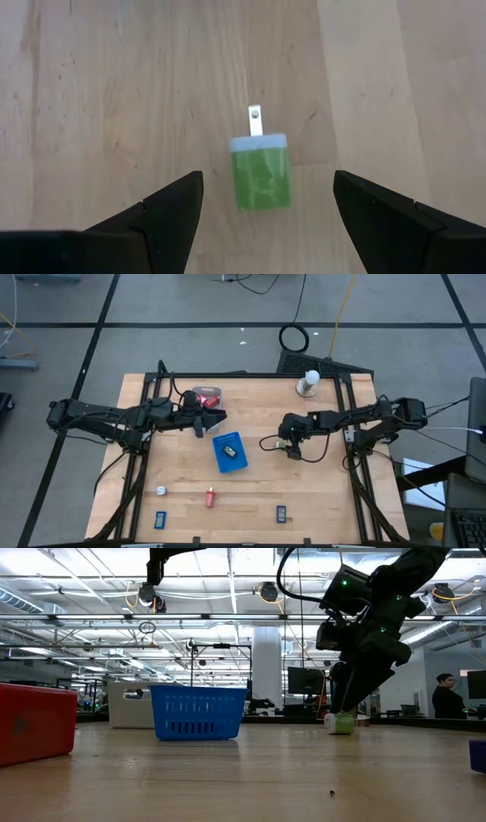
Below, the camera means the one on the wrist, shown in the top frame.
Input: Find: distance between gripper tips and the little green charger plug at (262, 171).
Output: approx. 0.7cm
